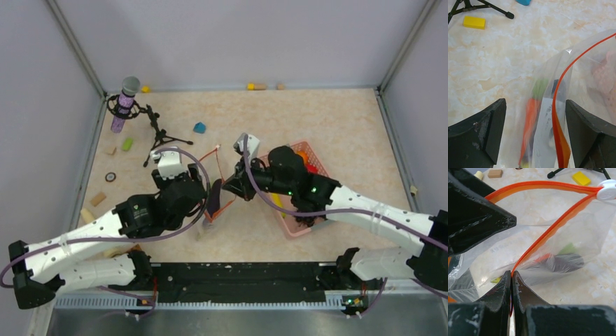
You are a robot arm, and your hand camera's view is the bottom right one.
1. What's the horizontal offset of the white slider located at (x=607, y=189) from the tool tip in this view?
Right by 7.7 cm.
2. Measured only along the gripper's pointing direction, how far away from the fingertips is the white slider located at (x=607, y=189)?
Approx. 3.5 cm.
